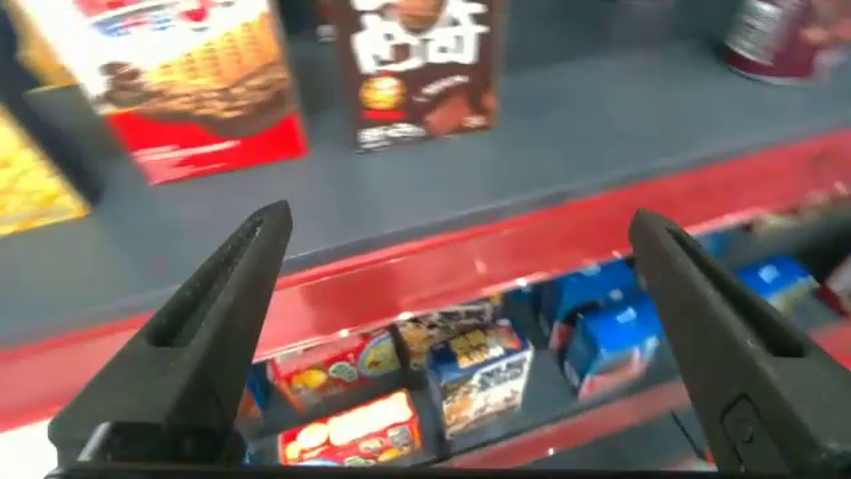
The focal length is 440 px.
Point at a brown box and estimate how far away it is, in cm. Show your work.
Position in the image: (419, 67)
Endpoints: (345, 75), (496, 75)
Size in the image = 496 - 345 = 151 px
Actual size: about 8.9 cm
Depth = focal length * actual size / size in the image = 440 * 8.9 / 151 = 25.9 cm
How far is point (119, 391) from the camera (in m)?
0.07
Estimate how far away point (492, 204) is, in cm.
23.8
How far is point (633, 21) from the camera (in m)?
0.39
